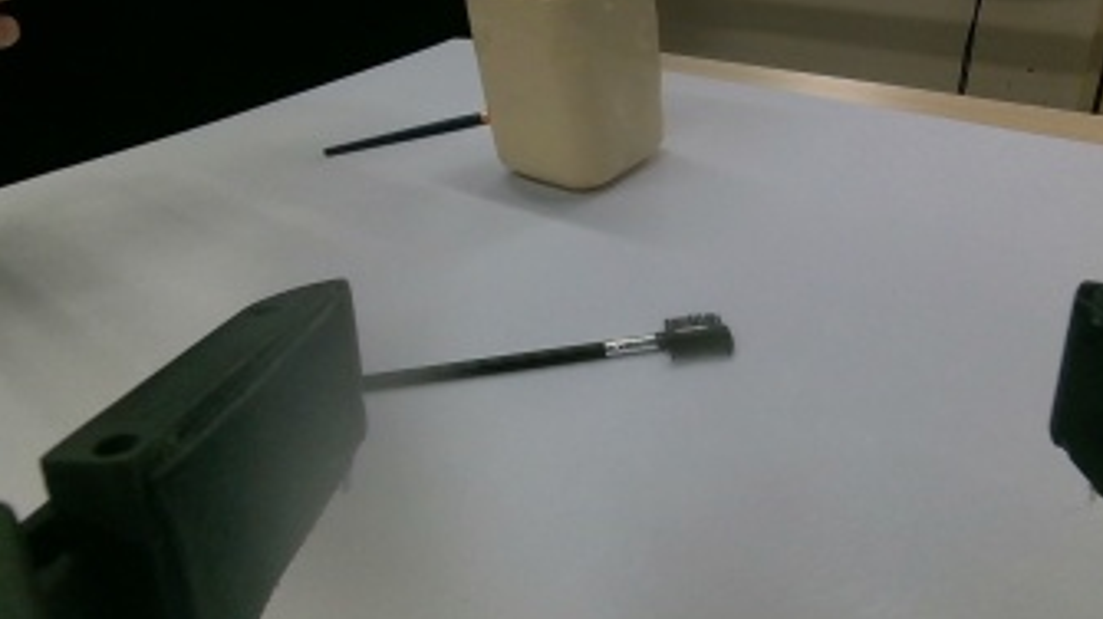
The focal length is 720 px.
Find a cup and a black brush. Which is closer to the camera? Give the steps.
Cup: at (561, 14), depth ~ 34.7 cm
Black brush: at (693, 337), depth ~ 28.2 cm
Compare the depths: 28.2 < 34.7
Closer to the camera: black brush
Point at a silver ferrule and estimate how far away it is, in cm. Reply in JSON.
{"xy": [630, 347], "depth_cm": 28.4}
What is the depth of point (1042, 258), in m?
0.310
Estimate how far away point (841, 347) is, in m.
0.273
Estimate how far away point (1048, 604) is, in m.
0.181
